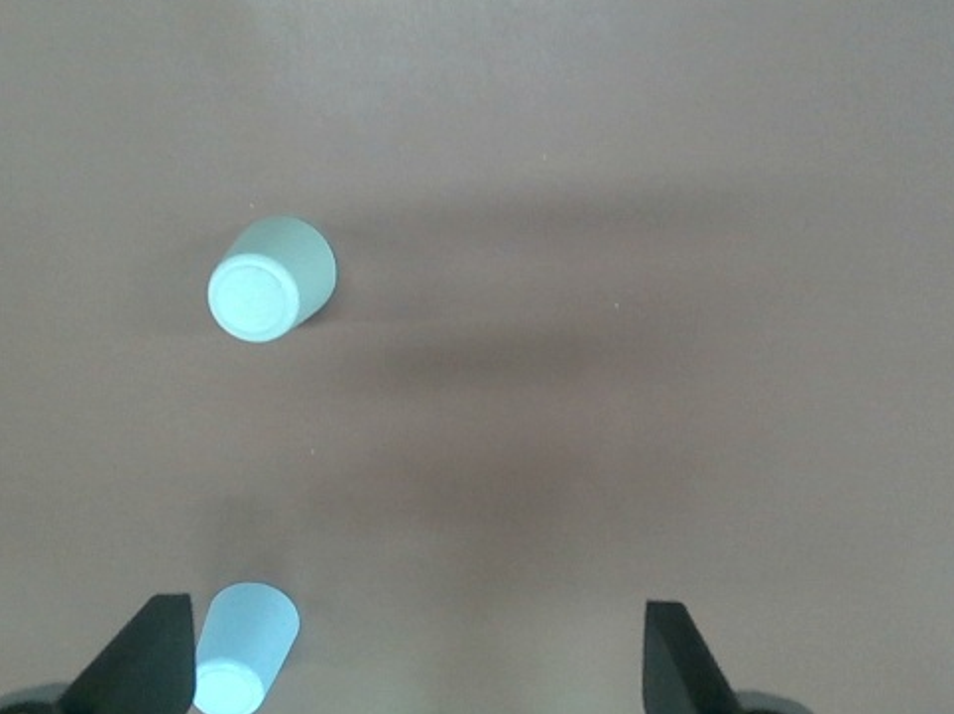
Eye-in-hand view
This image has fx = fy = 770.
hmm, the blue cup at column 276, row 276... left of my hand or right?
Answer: Left
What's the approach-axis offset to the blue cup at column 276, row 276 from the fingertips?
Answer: 12.2 in
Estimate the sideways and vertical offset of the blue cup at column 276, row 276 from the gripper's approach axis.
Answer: Left: 4.2 in and up: 2.4 in
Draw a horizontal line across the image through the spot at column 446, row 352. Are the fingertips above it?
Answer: No
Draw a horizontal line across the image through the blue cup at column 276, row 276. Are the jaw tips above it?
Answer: No
